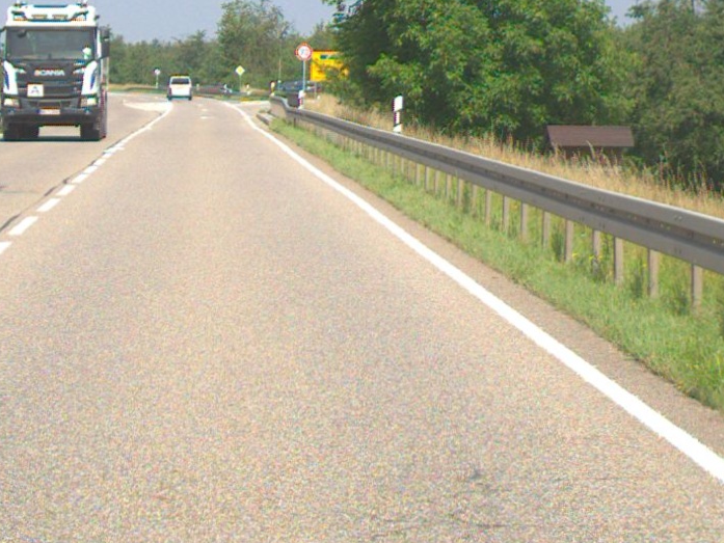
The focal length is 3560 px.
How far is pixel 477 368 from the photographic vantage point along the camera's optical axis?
1900 cm

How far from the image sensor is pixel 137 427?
15.5m

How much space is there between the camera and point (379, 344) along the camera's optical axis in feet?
66.4

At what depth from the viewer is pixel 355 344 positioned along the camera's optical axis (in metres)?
20.2

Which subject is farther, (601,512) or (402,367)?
(402,367)

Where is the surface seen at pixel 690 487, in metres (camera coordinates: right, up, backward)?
(1.23, -0.80, -13.37)

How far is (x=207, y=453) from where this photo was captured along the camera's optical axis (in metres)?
14.4

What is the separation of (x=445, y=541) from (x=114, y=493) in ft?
5.71

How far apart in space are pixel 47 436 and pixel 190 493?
2164 millimetres

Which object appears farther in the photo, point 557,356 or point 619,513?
point 557,356

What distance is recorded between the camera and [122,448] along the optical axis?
14.6m

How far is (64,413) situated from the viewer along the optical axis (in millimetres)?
15960

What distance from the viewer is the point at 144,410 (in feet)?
53.5

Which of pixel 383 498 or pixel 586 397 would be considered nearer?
pixel 383 498

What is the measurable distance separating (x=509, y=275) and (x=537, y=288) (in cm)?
140

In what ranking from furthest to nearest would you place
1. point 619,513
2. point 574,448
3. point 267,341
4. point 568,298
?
point 568,298 → point 267,341 → point 574,448 → point 619,513

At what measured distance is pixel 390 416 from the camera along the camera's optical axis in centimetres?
1616

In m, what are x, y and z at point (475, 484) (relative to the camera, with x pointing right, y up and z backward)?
(0.43, -0.80, -13.56)

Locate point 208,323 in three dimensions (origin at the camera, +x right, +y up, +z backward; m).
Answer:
(-0.95, -0.32, -22.05)

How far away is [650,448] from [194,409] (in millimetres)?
2458

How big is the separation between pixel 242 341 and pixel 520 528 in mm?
8588

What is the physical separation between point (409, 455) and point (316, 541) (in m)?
2.79

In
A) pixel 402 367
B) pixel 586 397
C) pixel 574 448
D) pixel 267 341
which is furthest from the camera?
pixel 267 341
